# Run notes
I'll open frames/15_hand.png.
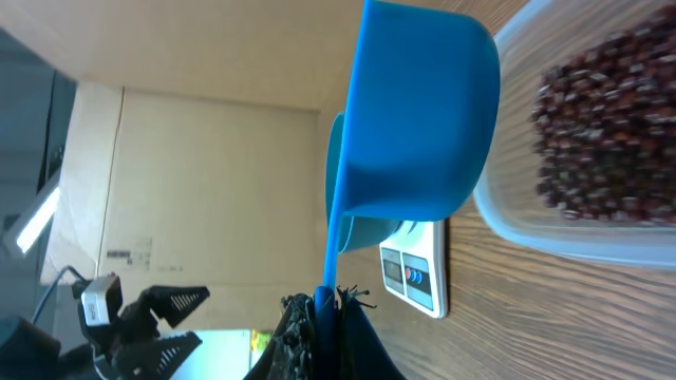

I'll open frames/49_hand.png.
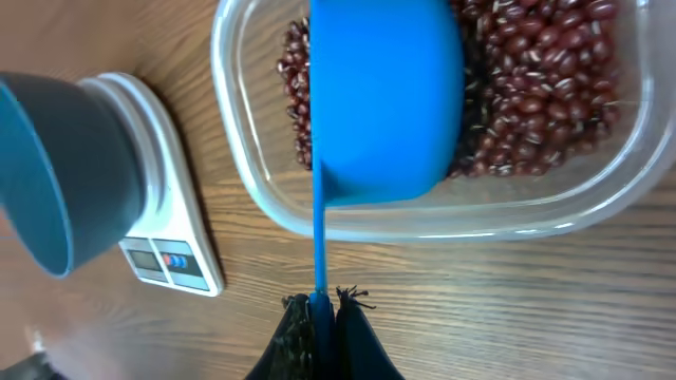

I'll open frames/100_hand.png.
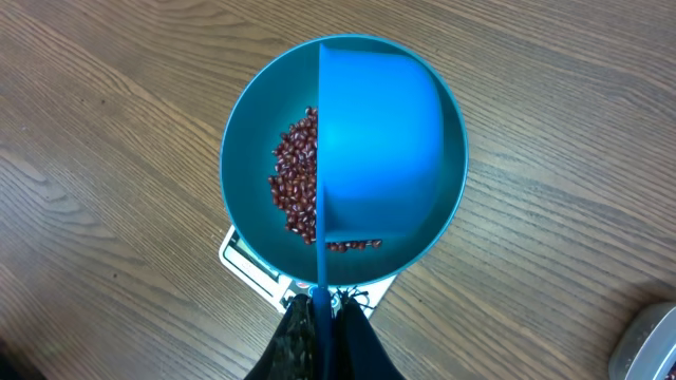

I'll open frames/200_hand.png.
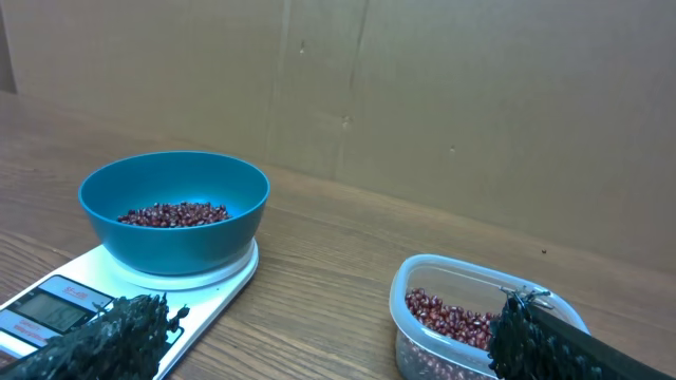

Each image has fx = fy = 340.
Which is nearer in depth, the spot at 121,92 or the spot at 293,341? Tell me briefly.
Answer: Pretty sure it's the spot at 293,341.
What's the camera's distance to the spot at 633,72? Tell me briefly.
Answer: 0.477 m, roughly.
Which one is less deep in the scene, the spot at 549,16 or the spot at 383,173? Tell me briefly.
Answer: It looks like the spot at 549,16 is nearer.
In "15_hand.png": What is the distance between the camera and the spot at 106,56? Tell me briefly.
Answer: The depth is 0.900 m.
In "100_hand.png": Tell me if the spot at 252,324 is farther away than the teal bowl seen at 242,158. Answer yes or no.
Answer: Yes
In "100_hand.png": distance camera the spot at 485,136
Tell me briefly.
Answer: Maybe 0.298 m.
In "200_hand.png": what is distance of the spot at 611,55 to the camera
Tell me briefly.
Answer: Around 0.477 m.
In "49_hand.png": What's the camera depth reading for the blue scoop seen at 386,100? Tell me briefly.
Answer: Estimated at 0.115 m.
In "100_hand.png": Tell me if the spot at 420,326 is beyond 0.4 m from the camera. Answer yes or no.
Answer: No
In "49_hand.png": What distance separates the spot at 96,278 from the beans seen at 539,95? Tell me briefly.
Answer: Looks like 0.626 m.
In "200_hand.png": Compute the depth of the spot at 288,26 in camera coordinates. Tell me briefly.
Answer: 0.588 m.
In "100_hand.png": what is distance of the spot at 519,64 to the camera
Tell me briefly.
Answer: About 0.297 m.
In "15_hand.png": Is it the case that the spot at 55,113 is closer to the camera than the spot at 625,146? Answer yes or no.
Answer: No
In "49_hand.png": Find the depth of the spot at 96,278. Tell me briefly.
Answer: Somewhere near 0.527 m.
